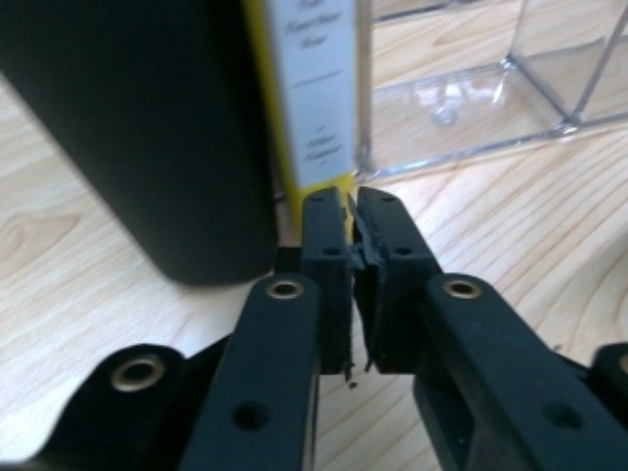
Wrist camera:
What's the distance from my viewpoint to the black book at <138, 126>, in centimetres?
8.1cm
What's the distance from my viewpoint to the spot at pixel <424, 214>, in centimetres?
14.3cm
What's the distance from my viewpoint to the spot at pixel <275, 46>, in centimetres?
7.2cm
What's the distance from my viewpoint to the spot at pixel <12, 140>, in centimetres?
18.4cm
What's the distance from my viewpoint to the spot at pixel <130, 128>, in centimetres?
8.1cm
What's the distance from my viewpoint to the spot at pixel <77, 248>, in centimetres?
14.7cm
